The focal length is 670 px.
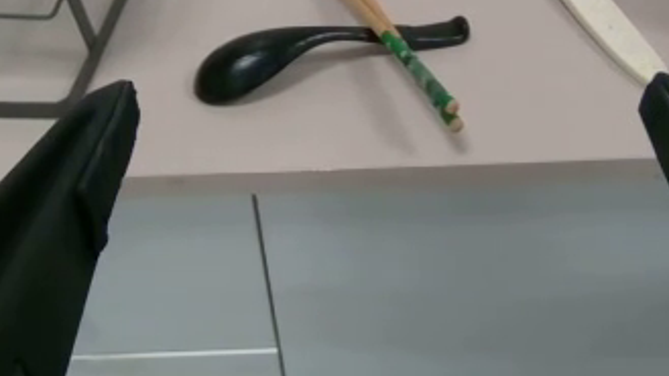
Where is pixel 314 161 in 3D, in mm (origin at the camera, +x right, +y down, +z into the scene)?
(-11, -13, 338)

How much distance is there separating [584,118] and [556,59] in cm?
4.9

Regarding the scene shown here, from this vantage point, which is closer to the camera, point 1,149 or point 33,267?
point 33,267

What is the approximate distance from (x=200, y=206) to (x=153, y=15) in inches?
5.27

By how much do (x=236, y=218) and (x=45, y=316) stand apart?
0.954ft

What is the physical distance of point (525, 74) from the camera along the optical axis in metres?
0.379

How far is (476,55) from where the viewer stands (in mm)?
390

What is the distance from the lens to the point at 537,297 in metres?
0.471

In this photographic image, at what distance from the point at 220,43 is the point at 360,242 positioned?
146mm

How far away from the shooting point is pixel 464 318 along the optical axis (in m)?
0.491

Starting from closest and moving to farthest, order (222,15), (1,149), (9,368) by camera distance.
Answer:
(9,368) → (1,149) → (222,15)

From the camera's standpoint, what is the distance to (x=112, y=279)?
431 mm

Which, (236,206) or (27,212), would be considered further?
(236,206)

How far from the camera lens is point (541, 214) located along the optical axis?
39.1 cm

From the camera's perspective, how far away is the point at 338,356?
0.530 metres

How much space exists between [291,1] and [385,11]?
0.061 m

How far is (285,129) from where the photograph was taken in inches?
13.89

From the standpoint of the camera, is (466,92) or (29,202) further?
(466,92)

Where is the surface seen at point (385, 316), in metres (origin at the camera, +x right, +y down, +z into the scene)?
(0.036, 0.091, 0.482)

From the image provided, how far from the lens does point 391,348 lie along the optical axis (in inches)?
20.67

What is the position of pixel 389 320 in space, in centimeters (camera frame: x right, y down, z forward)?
(3.9, 9.5, 48.8)

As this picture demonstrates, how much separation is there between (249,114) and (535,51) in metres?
0.174

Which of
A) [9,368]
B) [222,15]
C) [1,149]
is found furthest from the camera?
[222,15]
